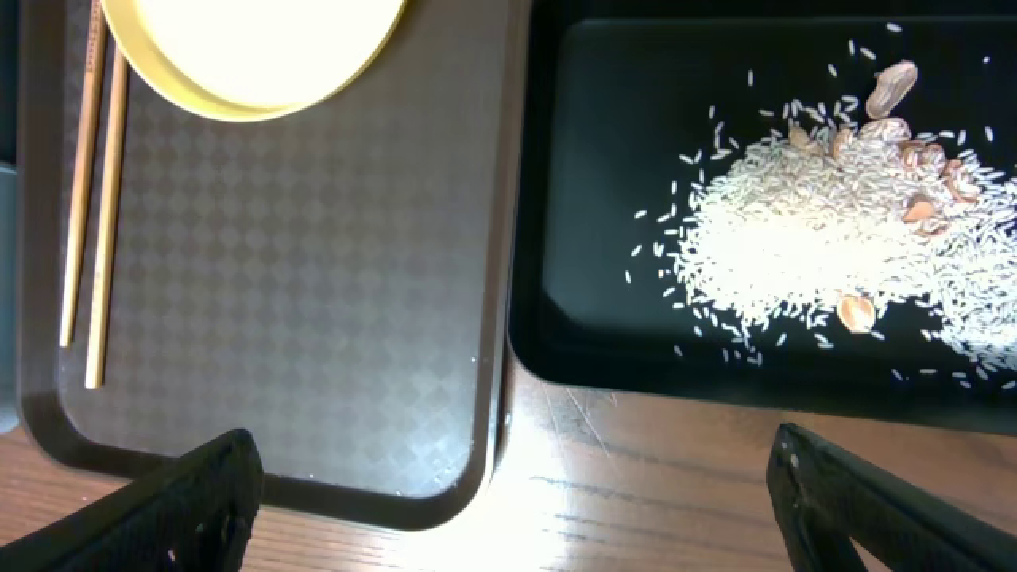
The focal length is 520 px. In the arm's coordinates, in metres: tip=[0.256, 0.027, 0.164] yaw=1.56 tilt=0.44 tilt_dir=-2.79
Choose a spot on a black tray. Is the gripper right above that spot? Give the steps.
Black tray: pixel (638, 62)
Spot straight below the gripper: (560, 344)
Gap right in the picture ≈ 0.037 m
Gap up in the picture ≈ 0.140 m
Picture right, in the arm's axes = (cos(yaw), sin(yaw)) = (cos(1.56), sin(1.56)) = (0.011, 1.000)
Picture up, in the arm's axes = (-sin(yaw), cos(yaw)) = (-1.000, 0.011)
Move = gap right · picture right + gap up · picture up = 0.037 · (0.011, 1.000) + 0.140 · (-1.000, 0.011) = (-0.140, 0.039) m
New position = tip + move = (0.256, 0.027) + (-0.140, 0.039) = (0.116, 0.066) m
Distance to move = √((-0.140)² + 0.039²) = 0.145 m
Lined up (within 0.02 m)? 0.145 ≥ 0.02, so no
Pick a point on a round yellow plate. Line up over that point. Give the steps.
Round yellow plate: pixel (245, 61)
Spot straight below the gripper: (560, 344)
Gap right in the picture ≈ -0.176 m
Gap up in the picture ≈ 0.155 m
Picture right, in the arm's axes = (cos(yaw), sin(yaw)) = (cos(1.56), sin(1.56)) = (0.011, 1.000)
Picture up, in the arm's axes = (-sin(yaw), cos(yaw)) = (-1.000, 0.011)
Move = gap right · picture right + gap up · picture up = -0.176 · (0.011, 1.000) + 0.155 · (-1.000, 0.011) = (-0.157, -0.174) m
New position = tip + move = (0.256, 0.027) + (-0.157, -0.174) = (0.099, -0.147) m
Distance to move = √((-0.157)² + (-0.174)²) = 0.234 m
Lined up before the move (within 0.02 m)? 0.234 ≥ 0.02, so no
